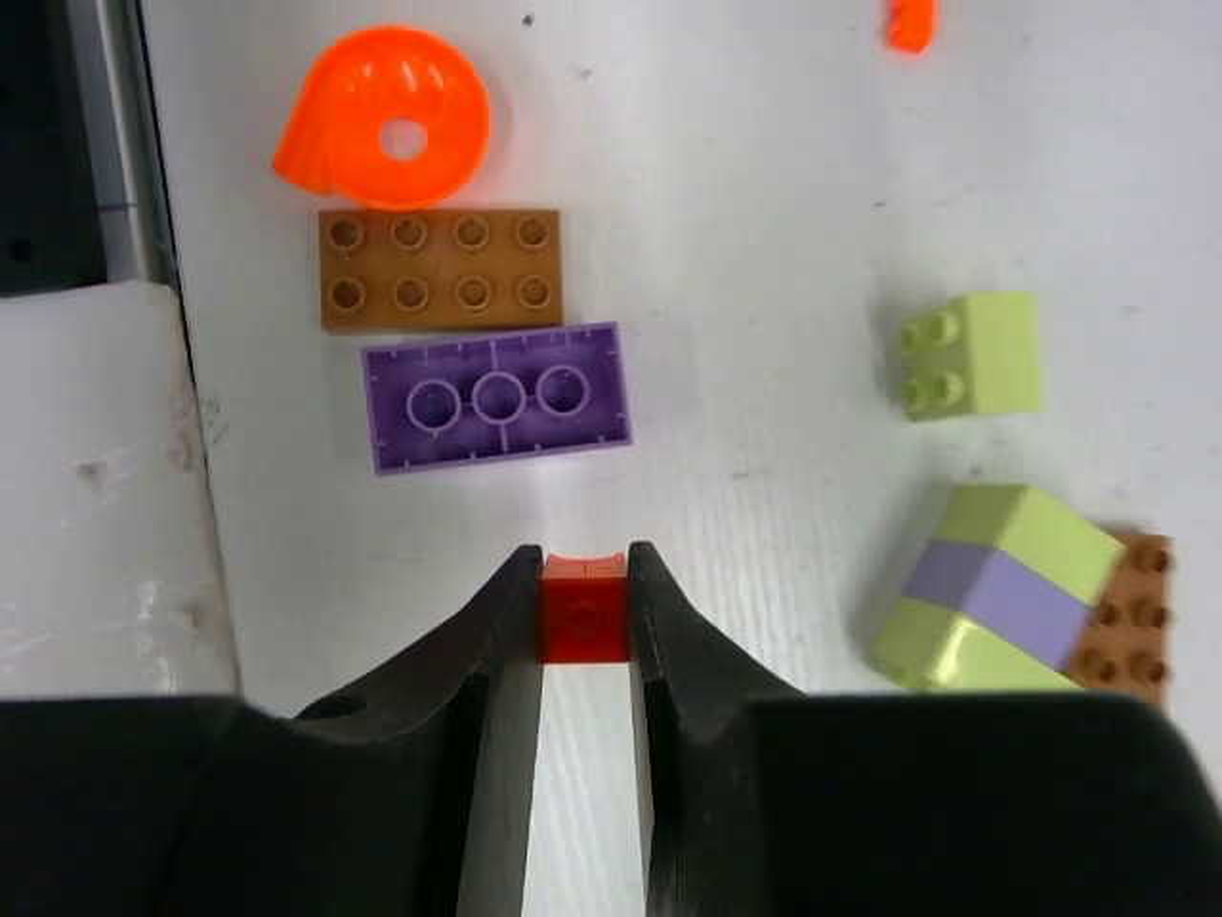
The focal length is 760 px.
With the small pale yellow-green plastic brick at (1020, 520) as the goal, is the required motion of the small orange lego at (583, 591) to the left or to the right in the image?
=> right
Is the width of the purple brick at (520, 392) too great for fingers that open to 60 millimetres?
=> no
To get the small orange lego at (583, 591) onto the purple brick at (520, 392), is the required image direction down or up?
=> up
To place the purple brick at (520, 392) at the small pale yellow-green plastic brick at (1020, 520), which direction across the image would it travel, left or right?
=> right
